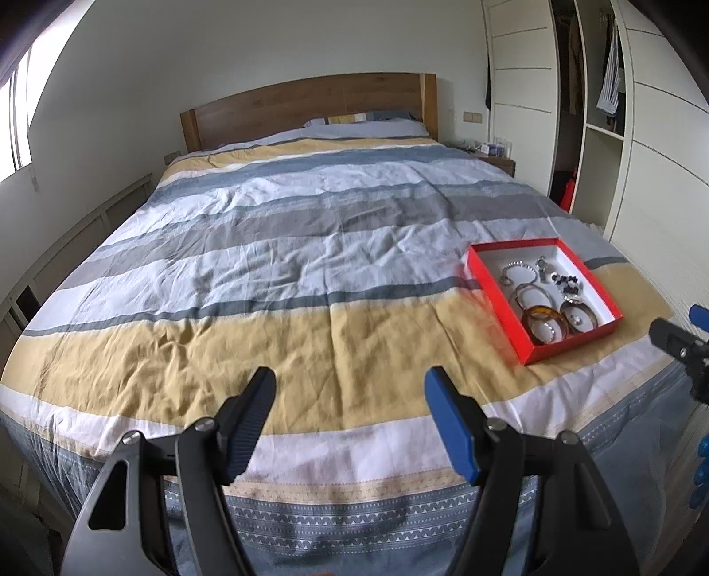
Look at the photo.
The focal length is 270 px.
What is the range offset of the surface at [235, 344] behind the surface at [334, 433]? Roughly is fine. Approximately 9 cm
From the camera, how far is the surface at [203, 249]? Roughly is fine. Approximately 53 cm
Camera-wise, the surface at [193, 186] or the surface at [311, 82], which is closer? The surface at [193, 186]
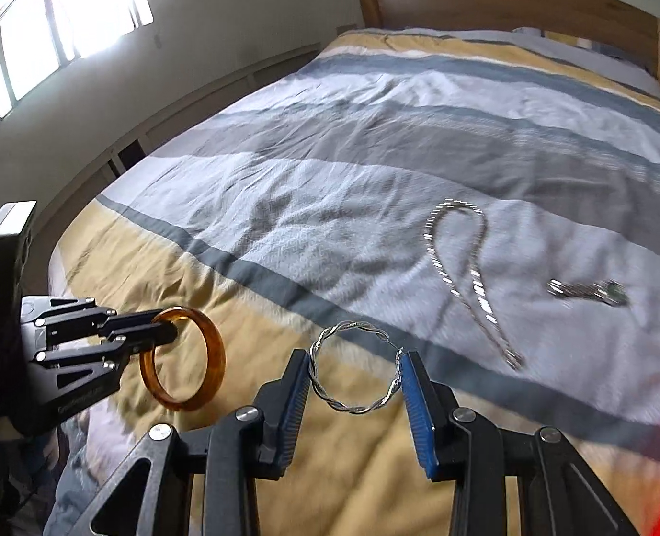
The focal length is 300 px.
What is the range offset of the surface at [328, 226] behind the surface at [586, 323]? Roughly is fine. Approximately 13 cm
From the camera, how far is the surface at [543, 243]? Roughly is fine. Approximately 21 cm
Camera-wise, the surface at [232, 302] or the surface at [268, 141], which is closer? The surface at [232, 302]
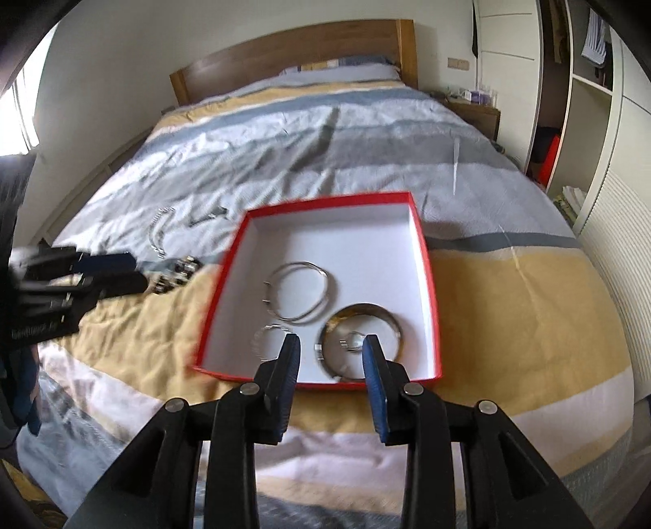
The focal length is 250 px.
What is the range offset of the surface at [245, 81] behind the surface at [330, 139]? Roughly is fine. Approximately 84 cm
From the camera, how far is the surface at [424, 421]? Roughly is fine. Approximately 6 cm
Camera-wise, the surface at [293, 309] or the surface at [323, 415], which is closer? The surface at [323, 415]
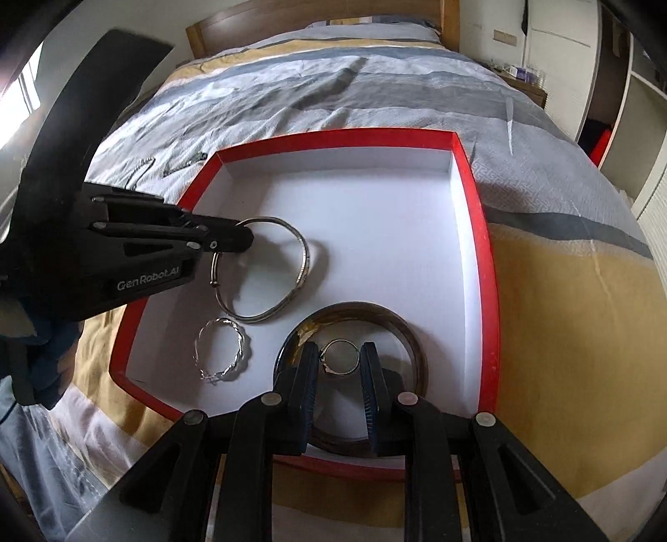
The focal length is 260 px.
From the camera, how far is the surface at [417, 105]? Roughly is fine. Approximately 26 cm
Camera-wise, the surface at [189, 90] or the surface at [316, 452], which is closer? The surface at [316, 452]
